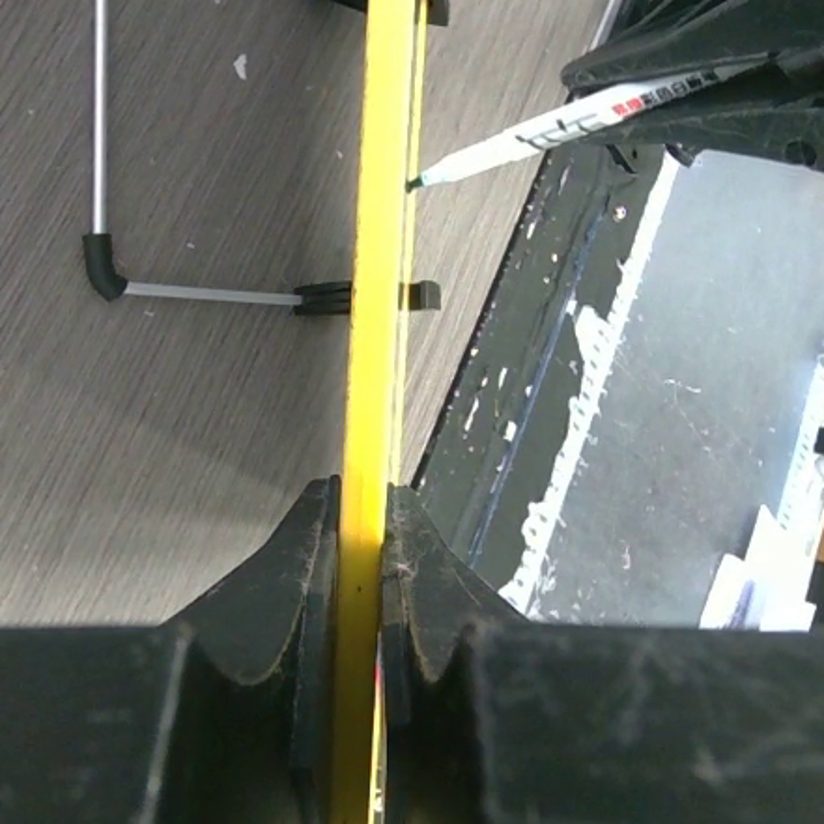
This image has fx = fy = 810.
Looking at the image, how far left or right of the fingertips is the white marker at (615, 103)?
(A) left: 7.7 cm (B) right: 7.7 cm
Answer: B
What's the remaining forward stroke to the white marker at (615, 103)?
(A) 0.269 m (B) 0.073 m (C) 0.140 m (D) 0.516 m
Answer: C
